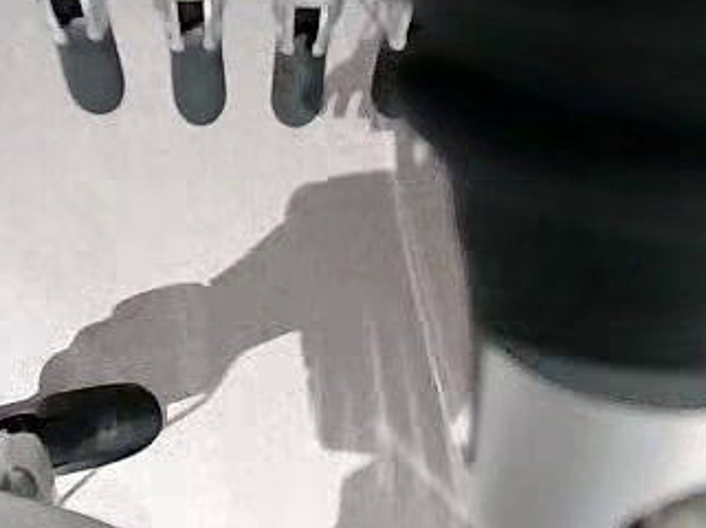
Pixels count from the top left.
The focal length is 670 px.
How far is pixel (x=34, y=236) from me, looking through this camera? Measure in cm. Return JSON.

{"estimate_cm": 55.8}

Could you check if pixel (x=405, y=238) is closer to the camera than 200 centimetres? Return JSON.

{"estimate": true}

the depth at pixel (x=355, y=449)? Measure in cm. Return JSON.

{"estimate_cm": 58.7}

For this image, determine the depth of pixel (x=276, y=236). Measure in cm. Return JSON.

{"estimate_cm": 62.2}

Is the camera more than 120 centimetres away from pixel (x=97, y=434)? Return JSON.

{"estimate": false}

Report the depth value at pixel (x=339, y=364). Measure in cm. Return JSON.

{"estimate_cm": 60.5}

